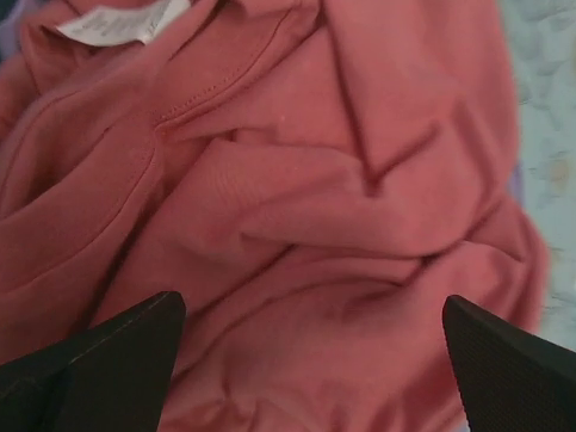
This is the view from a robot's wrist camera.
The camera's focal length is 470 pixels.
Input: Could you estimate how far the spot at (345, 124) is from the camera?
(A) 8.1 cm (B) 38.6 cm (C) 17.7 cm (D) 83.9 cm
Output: C
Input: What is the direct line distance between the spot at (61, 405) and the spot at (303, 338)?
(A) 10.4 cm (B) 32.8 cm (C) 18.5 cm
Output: A
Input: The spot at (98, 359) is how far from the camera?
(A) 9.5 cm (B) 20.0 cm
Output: A
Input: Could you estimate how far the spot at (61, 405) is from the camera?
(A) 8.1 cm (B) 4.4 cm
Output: A
